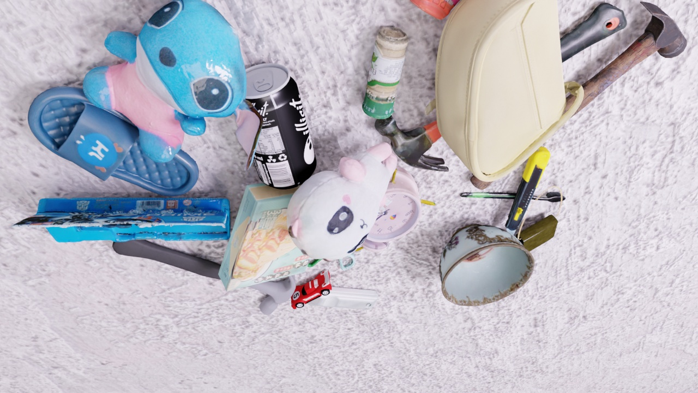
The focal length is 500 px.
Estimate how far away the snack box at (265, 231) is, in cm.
74.9
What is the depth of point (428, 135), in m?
0.655
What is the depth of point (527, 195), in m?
0.805
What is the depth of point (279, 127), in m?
0.585
